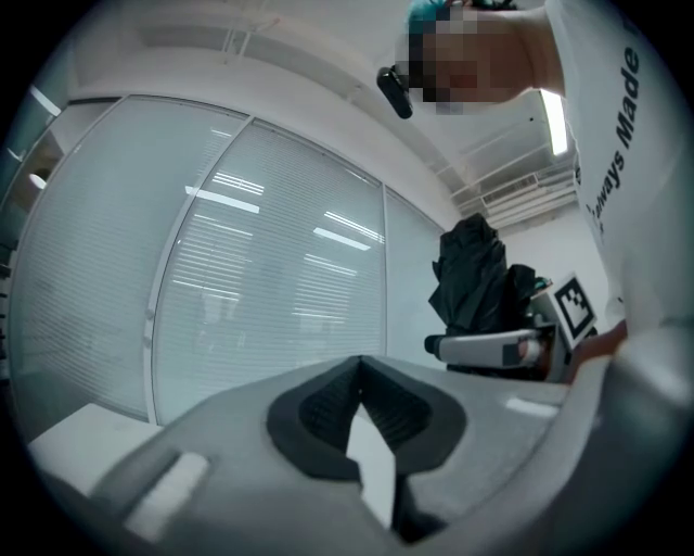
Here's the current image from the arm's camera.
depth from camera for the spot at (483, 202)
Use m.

2.60

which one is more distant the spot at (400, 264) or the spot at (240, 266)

spot at (400, 264)

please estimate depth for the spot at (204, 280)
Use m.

0.65

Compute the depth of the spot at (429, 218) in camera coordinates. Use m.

2.11

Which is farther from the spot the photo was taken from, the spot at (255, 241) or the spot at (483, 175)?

spot at (483, 175)

